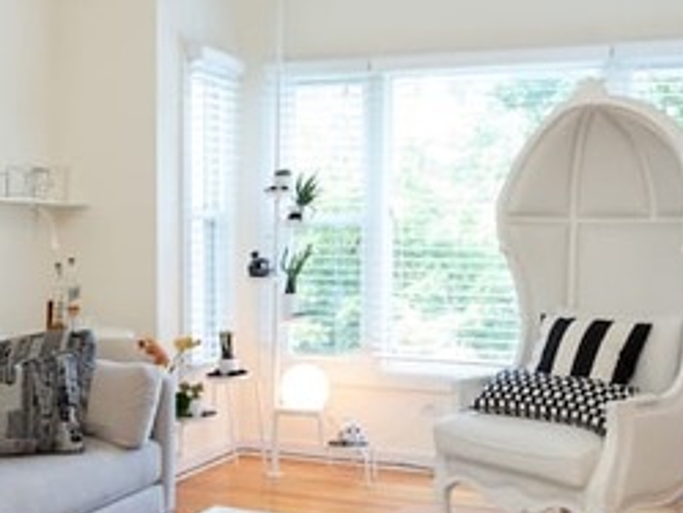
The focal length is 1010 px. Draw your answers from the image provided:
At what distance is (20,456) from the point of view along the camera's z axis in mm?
3201

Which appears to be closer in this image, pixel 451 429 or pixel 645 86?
pixel 451 429

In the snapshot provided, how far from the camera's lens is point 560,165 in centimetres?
433

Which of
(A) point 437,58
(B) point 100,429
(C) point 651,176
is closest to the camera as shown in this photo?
(B) point 100,429

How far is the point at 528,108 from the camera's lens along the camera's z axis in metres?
5.04

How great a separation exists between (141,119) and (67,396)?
1.71m

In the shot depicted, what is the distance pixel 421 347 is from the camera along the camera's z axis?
5200 mm

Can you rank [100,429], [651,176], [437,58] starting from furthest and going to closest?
[437,58] → [651,176] → [100,429]

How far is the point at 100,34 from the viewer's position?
4.73 metres

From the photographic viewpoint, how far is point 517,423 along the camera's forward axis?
370 cm

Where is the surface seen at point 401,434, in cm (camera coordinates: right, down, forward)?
(30, 92, 520)

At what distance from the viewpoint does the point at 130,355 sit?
3.94 meters

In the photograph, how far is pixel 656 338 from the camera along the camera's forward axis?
155 inches

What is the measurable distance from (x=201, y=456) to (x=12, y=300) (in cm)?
125

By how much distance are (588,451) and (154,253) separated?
215cm

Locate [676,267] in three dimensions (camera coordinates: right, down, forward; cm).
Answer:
(132, 5, 410)

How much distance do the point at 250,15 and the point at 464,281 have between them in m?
1.83

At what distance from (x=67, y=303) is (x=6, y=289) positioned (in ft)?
0.99

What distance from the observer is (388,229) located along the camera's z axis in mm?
5269

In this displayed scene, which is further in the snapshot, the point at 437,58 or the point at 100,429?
the point at 437,58

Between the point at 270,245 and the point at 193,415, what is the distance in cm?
119

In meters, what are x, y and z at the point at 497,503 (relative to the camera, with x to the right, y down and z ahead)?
(0.55, 0.89, 3.60)

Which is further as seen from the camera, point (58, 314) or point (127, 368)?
point (58, 314)
